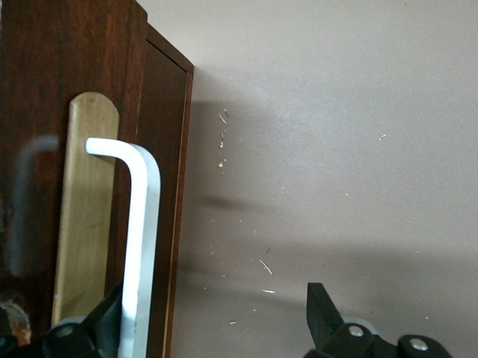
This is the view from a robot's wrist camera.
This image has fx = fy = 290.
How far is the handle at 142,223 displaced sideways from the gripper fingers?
29 mm to the left, more or less.
